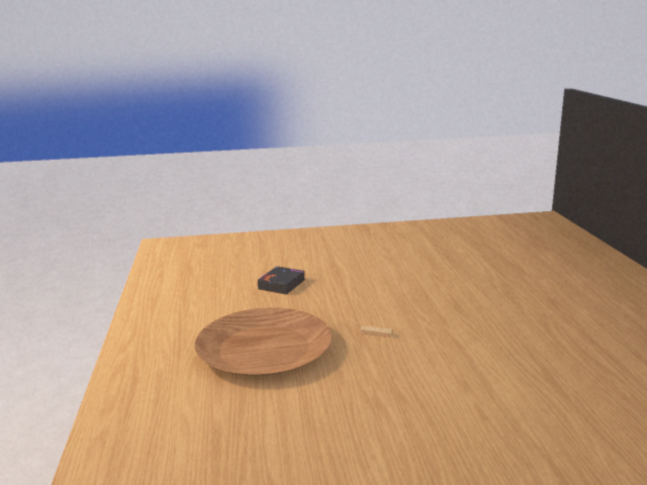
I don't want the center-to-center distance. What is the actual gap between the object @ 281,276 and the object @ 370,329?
Roughly 8 inches
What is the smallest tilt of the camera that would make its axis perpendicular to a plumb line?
Roughly 20 deg
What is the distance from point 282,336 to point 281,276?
Roughly 9 inches
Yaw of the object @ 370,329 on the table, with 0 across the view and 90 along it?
Roughly 16 deg
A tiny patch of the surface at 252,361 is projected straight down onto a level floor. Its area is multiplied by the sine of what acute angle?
Roughly 90 deg
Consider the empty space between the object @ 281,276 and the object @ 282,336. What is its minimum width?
Roughly 4 inches
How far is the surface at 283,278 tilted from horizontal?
Roughly 1 deg
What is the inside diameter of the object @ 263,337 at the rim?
Roughly 9 inches
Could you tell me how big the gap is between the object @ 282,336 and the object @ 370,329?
Roughly 2 inches
